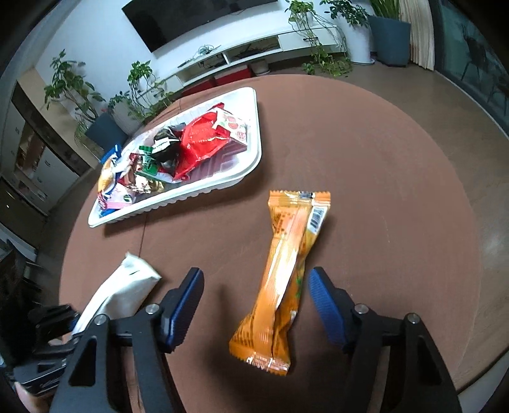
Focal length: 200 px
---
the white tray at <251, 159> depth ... 6.5 inches
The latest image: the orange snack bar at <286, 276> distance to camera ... 4.2 inches
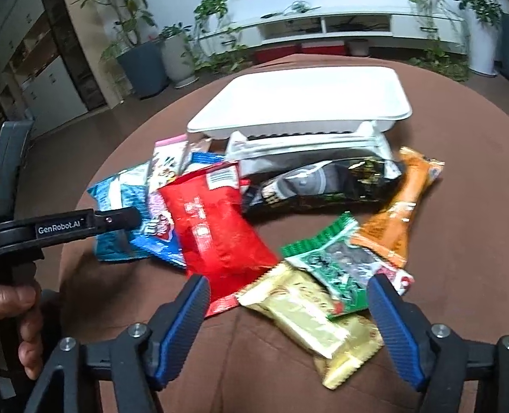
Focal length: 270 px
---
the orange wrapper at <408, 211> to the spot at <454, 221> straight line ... 2.1 inches
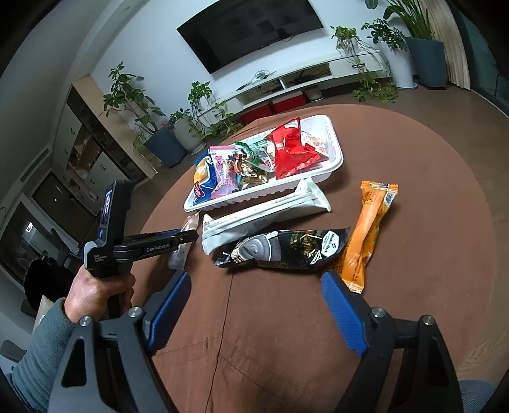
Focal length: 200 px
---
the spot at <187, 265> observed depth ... 11.4 inches
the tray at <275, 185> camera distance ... 10.3 inches
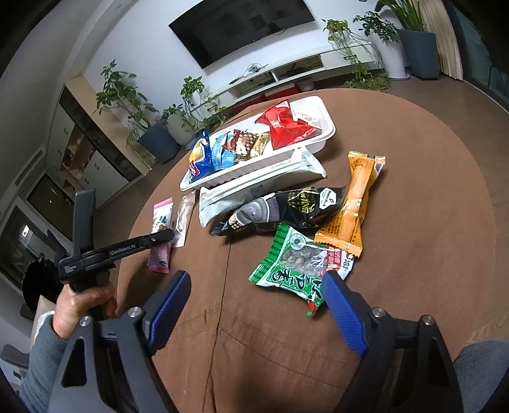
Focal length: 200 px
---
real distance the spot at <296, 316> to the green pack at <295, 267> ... 1.8 inches
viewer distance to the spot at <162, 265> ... 10.4 inches
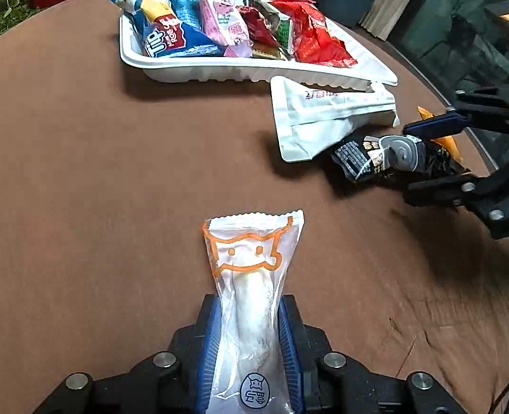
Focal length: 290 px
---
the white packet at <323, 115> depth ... 7.0 inches
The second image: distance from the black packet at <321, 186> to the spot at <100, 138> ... 95.1 inches
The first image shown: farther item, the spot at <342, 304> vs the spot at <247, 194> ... The spot at <247, 194>
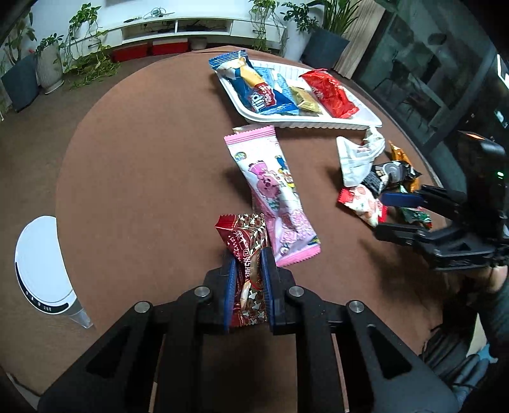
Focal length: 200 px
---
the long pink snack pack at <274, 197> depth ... 6.7 inches
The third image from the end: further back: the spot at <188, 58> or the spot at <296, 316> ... The spot at <188, 58>
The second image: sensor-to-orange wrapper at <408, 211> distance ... 7.0 inches
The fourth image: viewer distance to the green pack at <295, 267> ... 6.8 inches
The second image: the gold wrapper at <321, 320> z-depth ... 6.0 inches
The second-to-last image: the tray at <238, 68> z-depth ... 8.7 inches
